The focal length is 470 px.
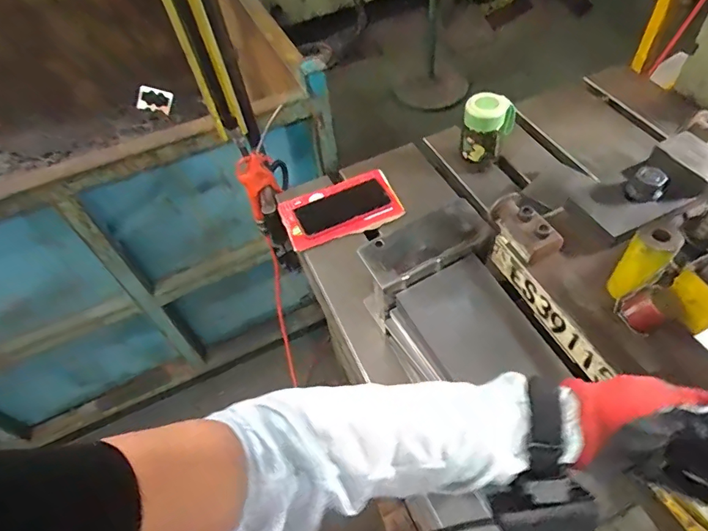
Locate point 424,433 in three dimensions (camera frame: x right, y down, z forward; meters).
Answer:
(0.048, 0.113, 0.317)

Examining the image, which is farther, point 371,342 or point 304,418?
point 371,342

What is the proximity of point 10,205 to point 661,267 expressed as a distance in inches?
43.80

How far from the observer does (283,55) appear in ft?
4.086

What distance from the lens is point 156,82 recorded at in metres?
1.892

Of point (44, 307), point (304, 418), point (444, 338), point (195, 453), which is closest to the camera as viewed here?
point (195, 453)

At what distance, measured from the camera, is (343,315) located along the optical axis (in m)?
0.865

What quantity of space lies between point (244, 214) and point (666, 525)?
1.091m

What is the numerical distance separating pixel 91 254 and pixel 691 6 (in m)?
1.464

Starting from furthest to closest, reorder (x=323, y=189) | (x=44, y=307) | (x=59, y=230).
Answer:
(x=44, y=307) → (x=59, y=230) → (x=323, y=189)

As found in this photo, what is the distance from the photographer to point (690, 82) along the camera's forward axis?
0.887 m

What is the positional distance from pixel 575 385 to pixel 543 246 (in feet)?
0.745

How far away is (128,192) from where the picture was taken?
3.460ft

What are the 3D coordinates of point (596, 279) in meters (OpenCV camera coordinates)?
(0.276, 0.016, 0.533)

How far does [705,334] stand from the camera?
409mm

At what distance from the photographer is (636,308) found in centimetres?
48.7

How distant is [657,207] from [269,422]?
1.789 feet

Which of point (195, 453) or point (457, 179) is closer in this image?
point (195, 453)

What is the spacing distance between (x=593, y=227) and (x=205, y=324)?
126.6cm

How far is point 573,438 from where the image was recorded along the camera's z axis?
0.327 meters

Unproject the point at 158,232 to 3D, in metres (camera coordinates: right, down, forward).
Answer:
(-0.493, -0.083, 1.194)

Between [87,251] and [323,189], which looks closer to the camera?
[323,189]

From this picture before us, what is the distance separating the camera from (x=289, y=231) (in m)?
0.801
